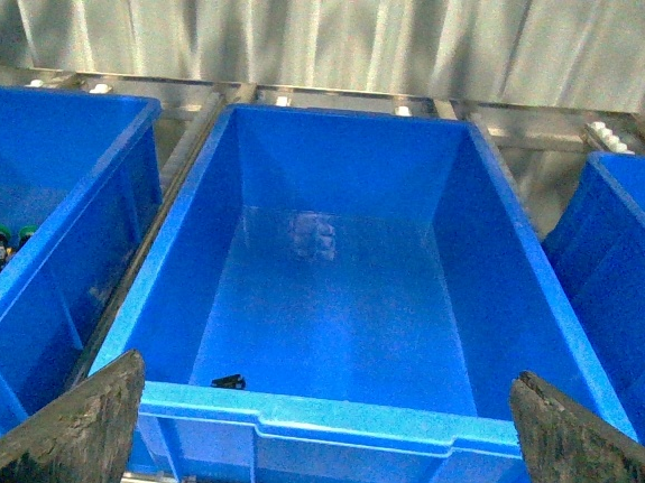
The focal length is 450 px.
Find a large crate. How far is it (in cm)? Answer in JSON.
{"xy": [344, 260], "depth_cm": 66.4}
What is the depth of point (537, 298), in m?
0.379
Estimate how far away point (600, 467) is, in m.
0.074
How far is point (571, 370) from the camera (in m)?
0.321
